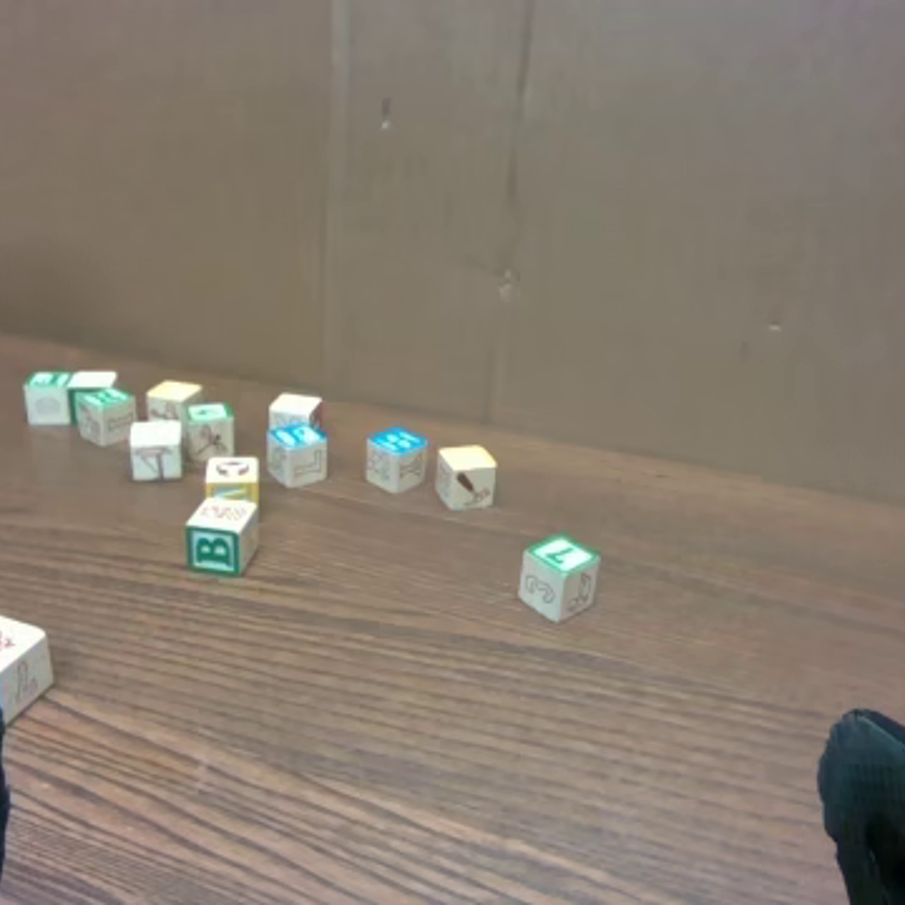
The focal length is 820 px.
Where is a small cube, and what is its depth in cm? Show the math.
Pixel: (559, 564)
Edges: (552, 618), (565, 539)
Span in the image = sqrt((565 - 552)^2 + (618 - 539)^2) = 80 px
Actual span: about 4.2 cm
Depth = focal length * actual span / span in the image = 820 * 4.2 / 80 = 43.0 cm
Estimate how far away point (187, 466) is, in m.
0.558
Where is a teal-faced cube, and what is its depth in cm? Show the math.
Pixel: (398, 448)
Edges: (397, 428), (397, 491)
Span in the image = 491 - 428 = 63 px
Actual span: about 4.2 cm
Depth = focal length * actual span / span in the image = 820 * 4.2 / 63 = 54.7 cm
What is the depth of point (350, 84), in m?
0.594
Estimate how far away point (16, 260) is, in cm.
78.2
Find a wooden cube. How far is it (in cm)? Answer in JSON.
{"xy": [466, 463], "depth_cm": 52.0}
